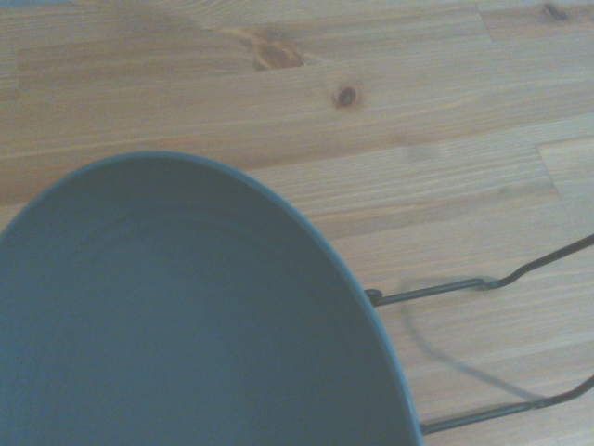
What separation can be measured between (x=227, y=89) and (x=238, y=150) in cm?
4.7

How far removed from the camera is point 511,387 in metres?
0.301

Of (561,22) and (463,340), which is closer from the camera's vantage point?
(463,340)

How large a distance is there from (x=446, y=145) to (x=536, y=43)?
12.7 cm

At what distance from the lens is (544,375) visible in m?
0.306

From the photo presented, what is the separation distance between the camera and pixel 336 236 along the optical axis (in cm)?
33.5

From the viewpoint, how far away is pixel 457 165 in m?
0.361

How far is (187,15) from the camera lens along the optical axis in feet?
1.299

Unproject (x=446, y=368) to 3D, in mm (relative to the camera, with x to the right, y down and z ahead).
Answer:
(82, 74, 303)

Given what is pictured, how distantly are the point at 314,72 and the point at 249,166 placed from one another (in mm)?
86

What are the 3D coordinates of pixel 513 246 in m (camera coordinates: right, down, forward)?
(0.132, 0.010, 0.339)

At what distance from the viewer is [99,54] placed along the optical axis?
0.377 meters

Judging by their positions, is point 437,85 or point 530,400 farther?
point 437,85

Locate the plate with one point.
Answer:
(186, 316)

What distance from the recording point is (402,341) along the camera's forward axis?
308mm

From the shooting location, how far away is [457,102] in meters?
0.383

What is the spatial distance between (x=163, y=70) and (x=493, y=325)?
0.262 metres
